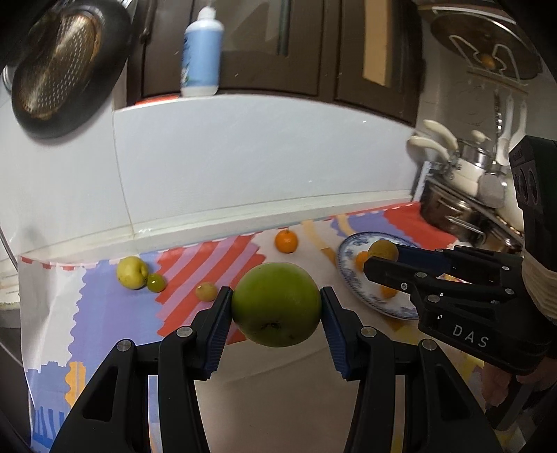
Is the measured width of the orange at [285, 239] below 2.7 in? True or false? -> True.
The gripper's maximum opening is 3.2 in. Is the green apple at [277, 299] too wide to go between the fingers? True or false? -> False.
How does the orange at [285, 239] compare with the green apple in distance from the camera? Answer closer or farther. -> farther
